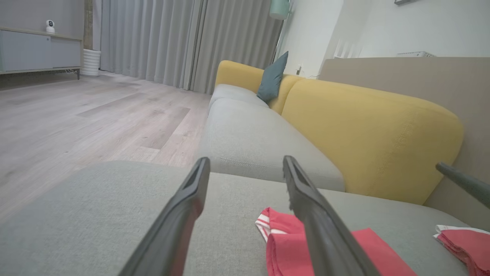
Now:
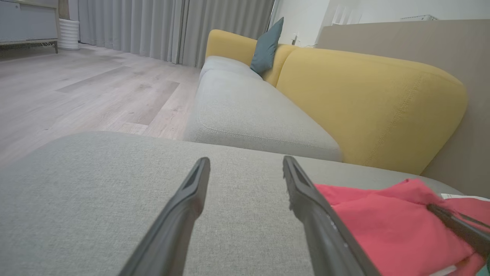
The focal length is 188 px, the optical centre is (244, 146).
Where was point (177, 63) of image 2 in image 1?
[189, 89]
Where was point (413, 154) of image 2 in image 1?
[414, 184]
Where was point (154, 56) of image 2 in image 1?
[167, 82]
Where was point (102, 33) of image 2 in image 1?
[121, 62]
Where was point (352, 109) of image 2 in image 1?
[353, 140]
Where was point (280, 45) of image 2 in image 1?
[285, 75]
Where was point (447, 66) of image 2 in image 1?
[443, 99]
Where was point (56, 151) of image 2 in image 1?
[88, 180]
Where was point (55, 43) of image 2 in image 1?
[77, 70]
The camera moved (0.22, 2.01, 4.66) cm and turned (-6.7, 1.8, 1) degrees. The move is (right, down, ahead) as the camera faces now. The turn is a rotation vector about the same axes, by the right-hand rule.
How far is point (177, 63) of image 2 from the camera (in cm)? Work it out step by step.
Match in image 1: (189, 89)
Lens distortion: small
Corrected for the turn = (189, 89) rotated by (6.7, -1.8, -1) degrees = (179, 64)
Shift in x = 179 - 177 = 2 px, too small to triangulate
Depth by eye ≈ 328.4 cm
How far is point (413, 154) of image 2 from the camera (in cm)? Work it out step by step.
Match in image 1: (414, 184)
Lens distortion: too large to triangulate
Depth by eye ≈ 63.5 cm
